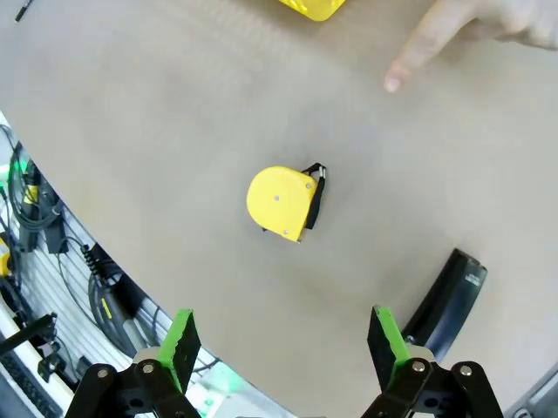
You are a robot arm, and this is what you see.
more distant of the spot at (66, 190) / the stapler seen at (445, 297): The spot at (66, 190).
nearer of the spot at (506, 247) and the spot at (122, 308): The spot at (506, 247).
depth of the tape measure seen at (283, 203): 27.4 cm.
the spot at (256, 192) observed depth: 27.8 cm.
